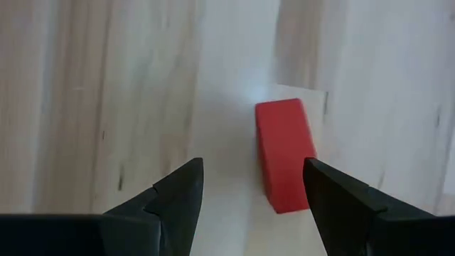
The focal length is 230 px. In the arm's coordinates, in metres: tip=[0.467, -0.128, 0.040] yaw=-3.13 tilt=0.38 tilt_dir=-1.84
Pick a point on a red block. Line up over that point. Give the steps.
Red block: at (284, 155)
Where the gripper would land: (239, 158)
Gap right in the image ≈ 0.024 m
Gap up in the image ≈ 0.004 m
Image right, in the arm's axes = (cos(yaw), sin(yaw)) = (cos(-3.13), sin(-3.13)) = (-1.000, -0.012)
Image up, in the arm's axes = (-sin(yaw), cos(yaw)) = (0.012, -1.000)
Move = gap right · image right + gap up · image up = 0.024 · (-1.000, -0.012) + 0.004 · (0.012, -1.000) = (-0.024, -0.004) m
New position = tip + move = (0.467, -0.128) + (-0.024, -0.004) = (0.443, -0.132) m
Distance to move = √((-0.024)² + (-0.004)²) = 0.024 m
Lined up already (within 0.02 m)? 0.024 ≥ 0.02, so no
